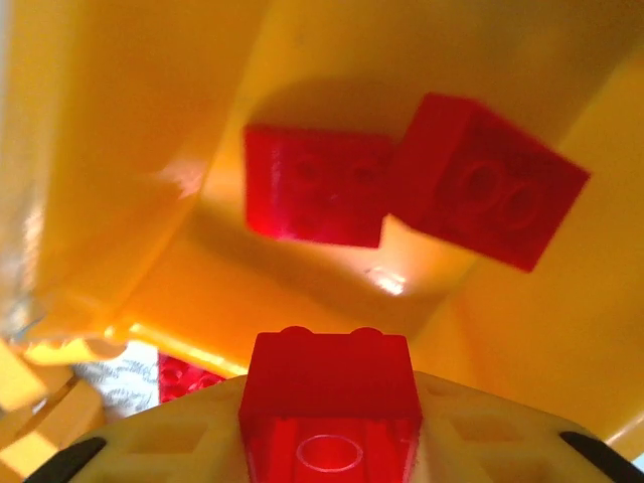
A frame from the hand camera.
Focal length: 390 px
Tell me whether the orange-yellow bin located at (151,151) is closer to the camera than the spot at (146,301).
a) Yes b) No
a)
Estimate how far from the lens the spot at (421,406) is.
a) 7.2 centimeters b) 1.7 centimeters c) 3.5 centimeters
a)
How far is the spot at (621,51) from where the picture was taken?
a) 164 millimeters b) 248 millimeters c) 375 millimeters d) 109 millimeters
d)
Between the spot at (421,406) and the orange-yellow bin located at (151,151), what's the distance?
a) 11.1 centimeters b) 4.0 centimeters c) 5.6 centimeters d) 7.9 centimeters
d)
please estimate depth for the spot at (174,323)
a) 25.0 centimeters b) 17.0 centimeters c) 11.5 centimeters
c)
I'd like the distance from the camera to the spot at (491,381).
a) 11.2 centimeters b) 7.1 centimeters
a)
